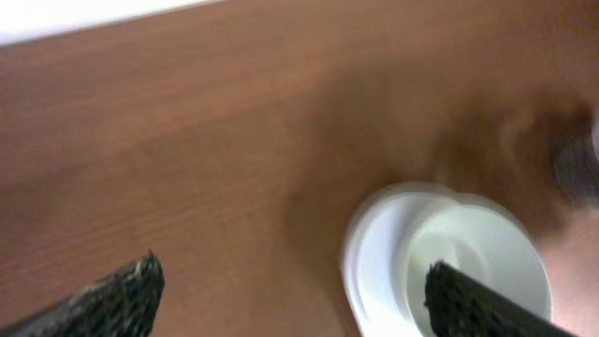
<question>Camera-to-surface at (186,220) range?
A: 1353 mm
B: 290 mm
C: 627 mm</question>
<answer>B</answer>
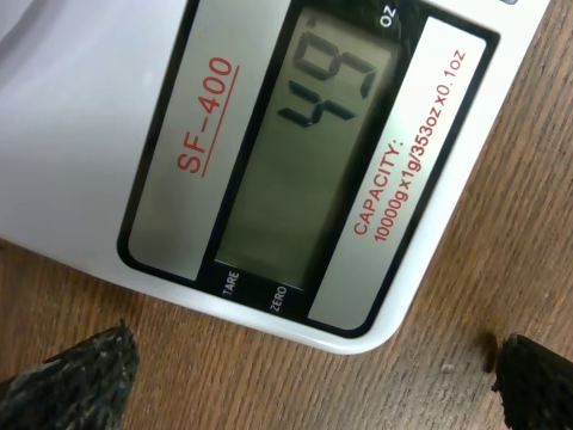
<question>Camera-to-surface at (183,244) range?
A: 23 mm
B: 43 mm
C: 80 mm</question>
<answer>C</answer>
